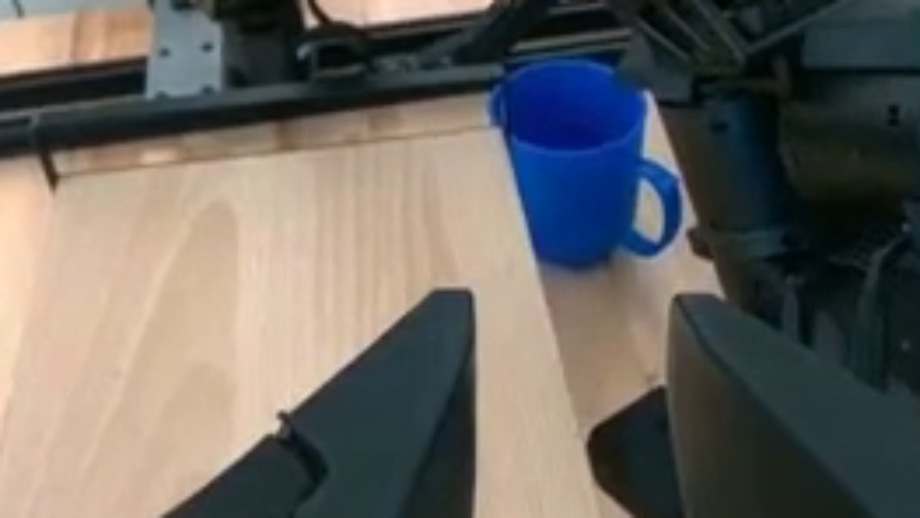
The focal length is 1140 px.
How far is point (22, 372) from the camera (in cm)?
40.7
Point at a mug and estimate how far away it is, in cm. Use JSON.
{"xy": [575, 159], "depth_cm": 60.1}
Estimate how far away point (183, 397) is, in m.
0.398
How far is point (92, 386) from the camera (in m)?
0.402
